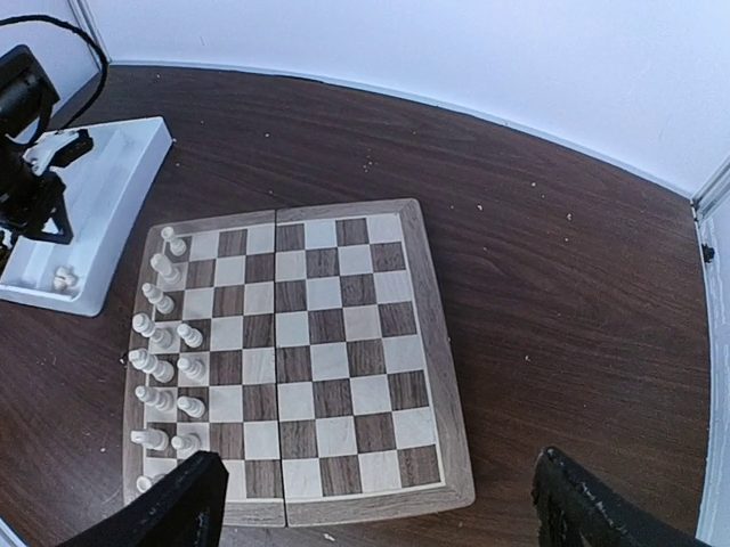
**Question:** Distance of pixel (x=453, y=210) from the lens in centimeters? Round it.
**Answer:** 41

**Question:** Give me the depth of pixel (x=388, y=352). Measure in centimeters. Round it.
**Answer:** 31

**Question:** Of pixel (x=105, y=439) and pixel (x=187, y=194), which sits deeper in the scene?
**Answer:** pixel (x=187, y=194)

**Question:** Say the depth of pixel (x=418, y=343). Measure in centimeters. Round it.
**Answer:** 31

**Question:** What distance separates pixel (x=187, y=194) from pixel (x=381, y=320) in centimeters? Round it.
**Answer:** 28

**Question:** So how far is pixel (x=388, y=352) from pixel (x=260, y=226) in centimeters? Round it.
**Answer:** 17

